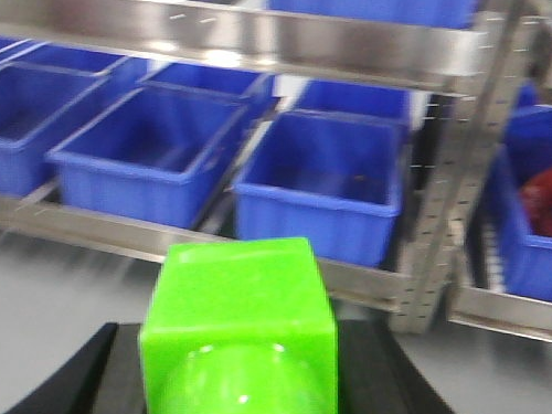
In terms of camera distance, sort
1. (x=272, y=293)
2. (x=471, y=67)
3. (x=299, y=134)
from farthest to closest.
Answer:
(x=299, y=134), (x=471, y=67), (x=272, y=293)

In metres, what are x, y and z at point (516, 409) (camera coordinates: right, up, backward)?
(0.488, -0.414, -1.167)

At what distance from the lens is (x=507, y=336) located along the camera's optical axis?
1380 mm

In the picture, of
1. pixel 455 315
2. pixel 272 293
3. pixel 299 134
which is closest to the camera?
pixel 272 293

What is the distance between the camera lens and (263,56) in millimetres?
984

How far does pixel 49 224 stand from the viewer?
137.1 cm

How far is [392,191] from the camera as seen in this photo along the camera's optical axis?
1.239m

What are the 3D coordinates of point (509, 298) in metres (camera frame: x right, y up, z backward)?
(0.482, -0.190, -1.181)

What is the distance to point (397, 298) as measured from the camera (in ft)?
3.953

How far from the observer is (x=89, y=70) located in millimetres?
1951

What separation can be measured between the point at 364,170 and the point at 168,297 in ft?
5.099

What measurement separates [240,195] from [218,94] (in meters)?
0.473

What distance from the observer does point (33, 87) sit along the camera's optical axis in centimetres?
171.3

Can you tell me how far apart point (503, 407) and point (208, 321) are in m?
1.233

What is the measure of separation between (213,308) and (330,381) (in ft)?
0.083

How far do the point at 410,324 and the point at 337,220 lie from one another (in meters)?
0.276

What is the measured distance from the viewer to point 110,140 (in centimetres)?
150.8

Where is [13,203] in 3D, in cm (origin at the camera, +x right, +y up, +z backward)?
(-67.4, 0.8, -136.3)

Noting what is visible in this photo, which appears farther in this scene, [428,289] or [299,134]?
[299,134]

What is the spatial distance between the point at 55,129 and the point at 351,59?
0.871m

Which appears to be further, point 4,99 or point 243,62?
point 4,99

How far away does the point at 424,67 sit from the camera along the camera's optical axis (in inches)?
36.90

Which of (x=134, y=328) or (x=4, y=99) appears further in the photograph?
(x=4, y=99)
